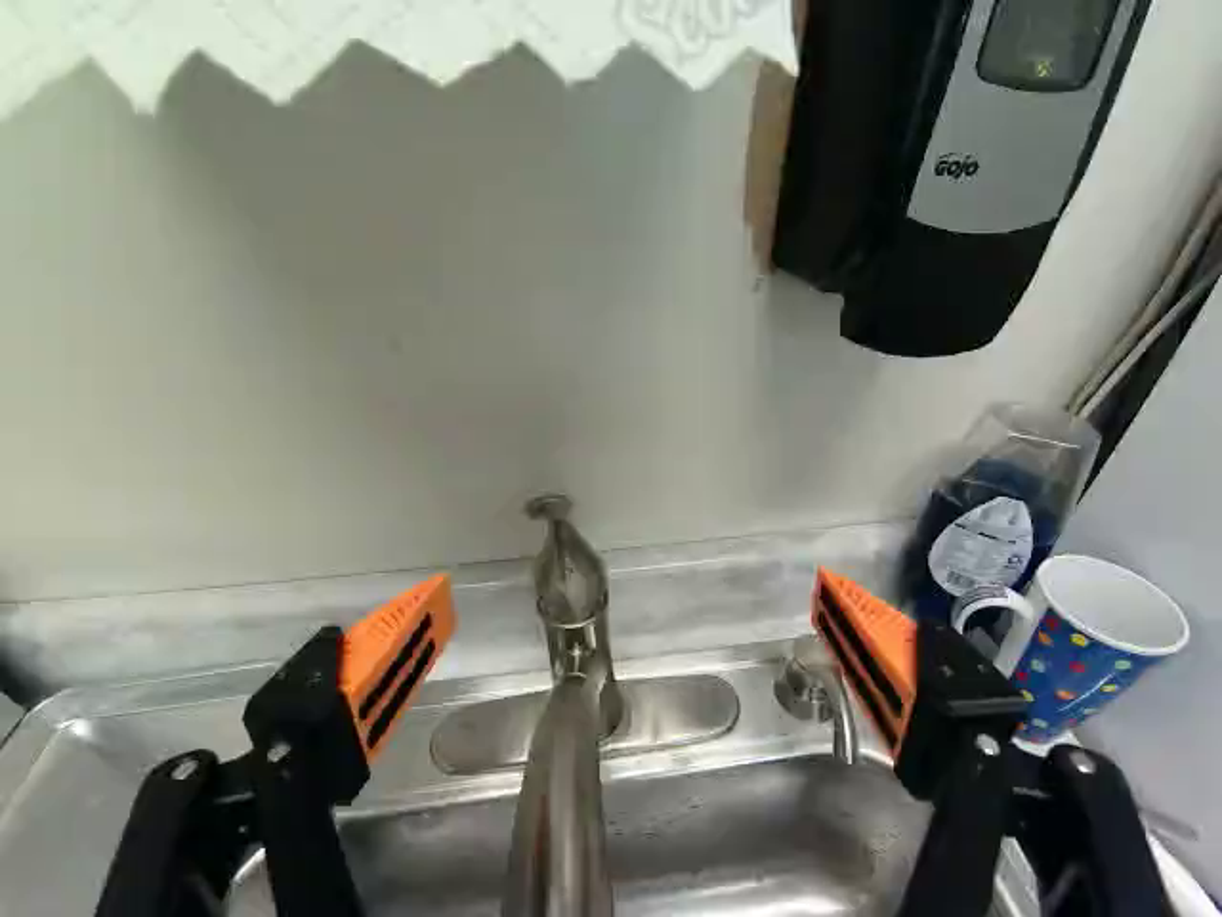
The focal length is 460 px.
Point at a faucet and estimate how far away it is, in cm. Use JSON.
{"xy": [812, 692], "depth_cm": 39.2}
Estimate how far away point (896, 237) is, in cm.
20.7
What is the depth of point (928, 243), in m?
0.207
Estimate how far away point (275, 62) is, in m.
0.069
